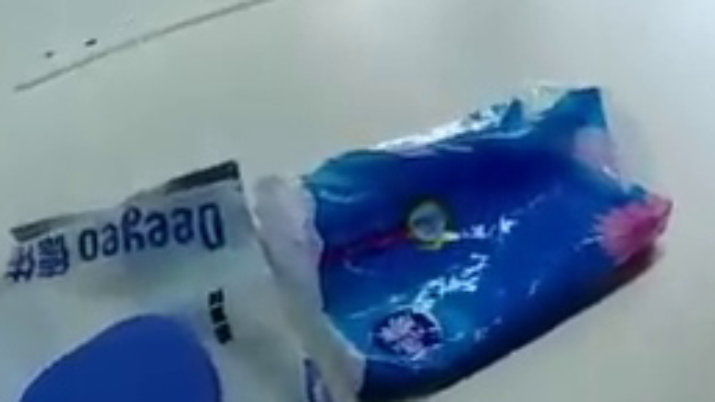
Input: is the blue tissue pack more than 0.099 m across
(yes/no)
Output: no
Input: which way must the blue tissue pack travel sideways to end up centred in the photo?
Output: left
